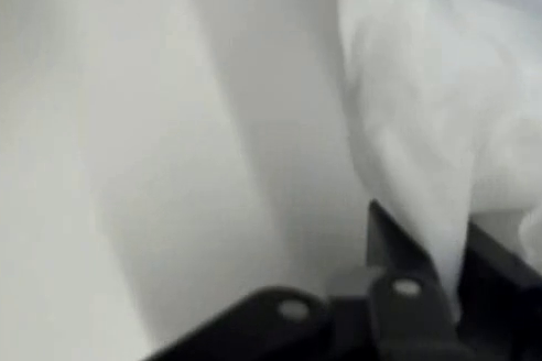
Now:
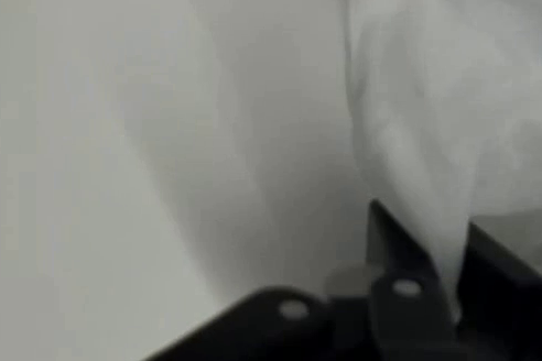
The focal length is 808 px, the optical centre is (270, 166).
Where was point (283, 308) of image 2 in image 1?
on the gripper
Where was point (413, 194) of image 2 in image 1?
moved
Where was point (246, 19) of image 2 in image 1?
out of view
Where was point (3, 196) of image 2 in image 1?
out of view
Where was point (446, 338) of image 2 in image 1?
on the gripper
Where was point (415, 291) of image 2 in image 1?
on the gripper
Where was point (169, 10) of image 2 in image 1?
out of view
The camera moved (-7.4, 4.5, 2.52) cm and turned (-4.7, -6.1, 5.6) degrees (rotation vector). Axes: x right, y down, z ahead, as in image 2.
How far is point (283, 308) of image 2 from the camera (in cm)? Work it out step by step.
Match in image 1: it moves with the camera, so can't triangulate
Estimated depth ≈ 11.9 cm
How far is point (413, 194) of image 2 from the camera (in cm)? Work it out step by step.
Match in image 1: it moved, so can't triangulate
Estimated depth ≈ 15.4 cm
